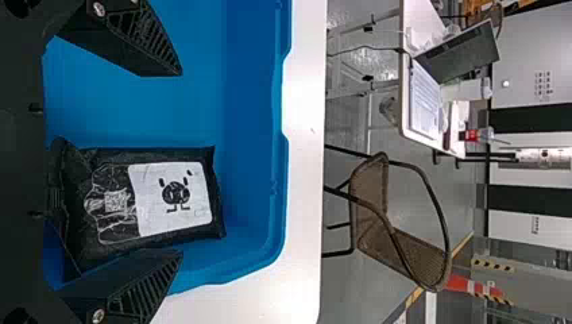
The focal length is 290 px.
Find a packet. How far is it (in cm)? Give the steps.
Location: (145, 203)
Opposite edges: (62, 206), (217, 185)
Size in pixels = sqrt((217 - 62)^2 + (206 - 185)^2) = 156 px
Actual size: about 11.6 cm
Distance = focal length * actual size / size in pixels = 290 * 11.6 / 156 = 21.6 cm
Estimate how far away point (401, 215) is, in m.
3.259
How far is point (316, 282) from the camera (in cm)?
47.0
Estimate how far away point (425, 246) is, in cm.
145.0
